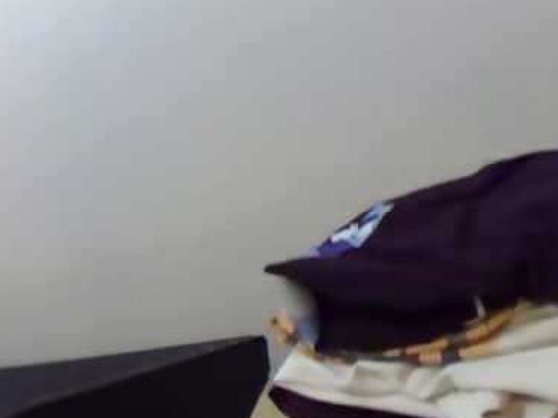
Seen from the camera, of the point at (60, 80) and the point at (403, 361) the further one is the point at (60, 80).
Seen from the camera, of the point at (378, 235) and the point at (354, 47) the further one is the point at (354, 47).
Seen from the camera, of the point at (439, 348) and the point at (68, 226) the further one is the point at (68, 226).
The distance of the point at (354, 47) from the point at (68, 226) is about 50.0 centimetres.
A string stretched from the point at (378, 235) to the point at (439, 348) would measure 8.7 centimetres.
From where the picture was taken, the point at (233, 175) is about 69.8 centimetres away.
